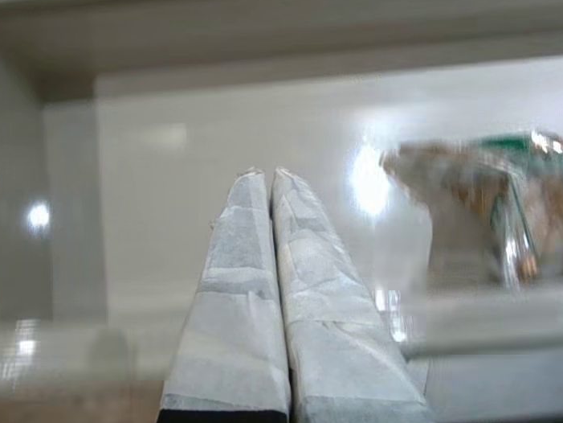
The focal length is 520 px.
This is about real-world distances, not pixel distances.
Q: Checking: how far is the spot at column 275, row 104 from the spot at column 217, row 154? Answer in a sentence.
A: I'd say 8.6 cm.
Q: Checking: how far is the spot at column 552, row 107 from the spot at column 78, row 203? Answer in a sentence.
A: I'd say 54.2 cm.
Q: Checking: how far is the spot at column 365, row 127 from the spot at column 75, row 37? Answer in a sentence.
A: I'd say 32.0 cm.
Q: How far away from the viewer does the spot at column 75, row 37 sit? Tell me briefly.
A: Maybe 47.8 cm.
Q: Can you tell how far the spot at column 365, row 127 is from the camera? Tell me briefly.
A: 59.7 cm or so.
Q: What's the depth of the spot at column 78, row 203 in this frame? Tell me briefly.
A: About 56.2 cm from the camera.
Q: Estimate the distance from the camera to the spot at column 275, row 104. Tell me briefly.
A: Maybe 59.1 cm.
